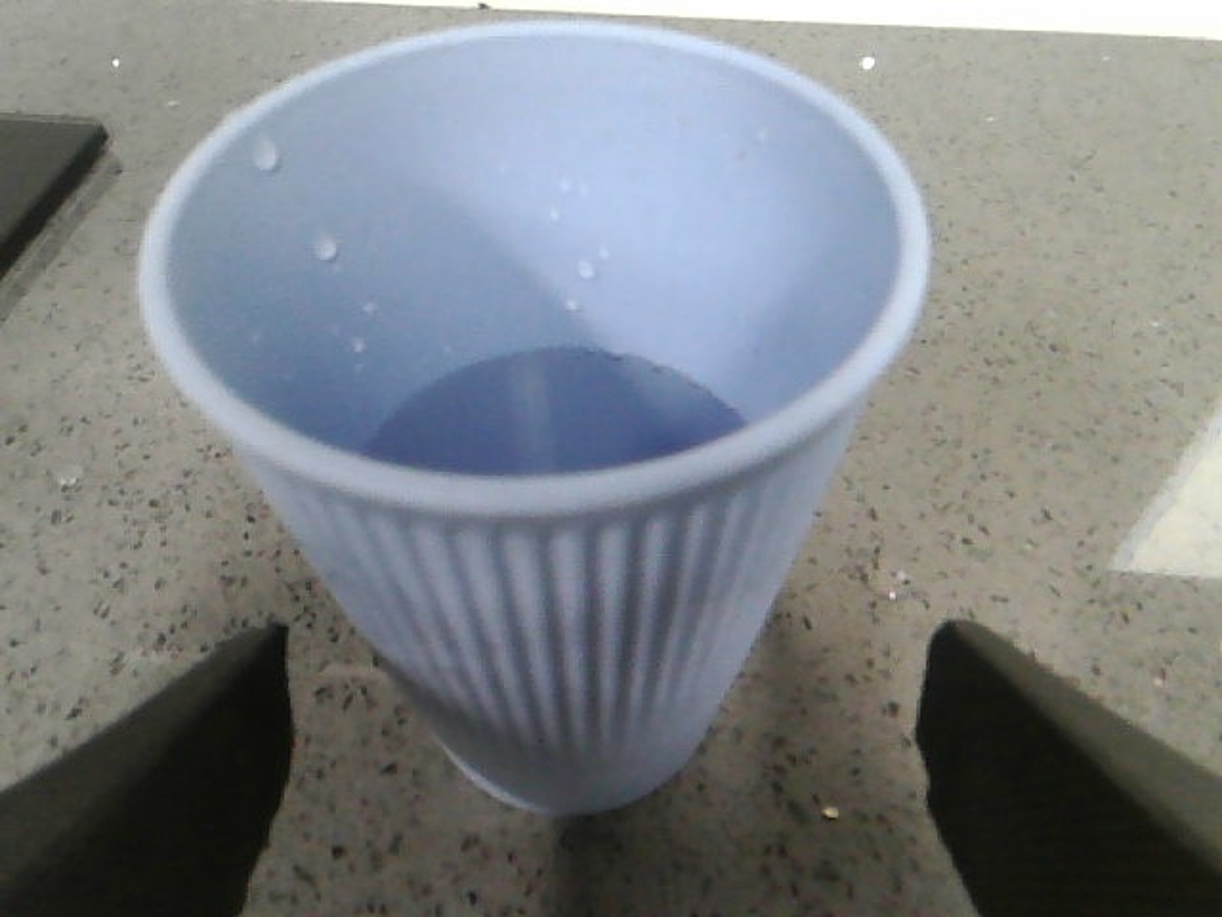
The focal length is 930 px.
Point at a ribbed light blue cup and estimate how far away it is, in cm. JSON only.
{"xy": [392, 224], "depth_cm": 13.2}
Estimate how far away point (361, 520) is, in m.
0.082
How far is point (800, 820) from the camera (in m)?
0.163
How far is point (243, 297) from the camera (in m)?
0.108
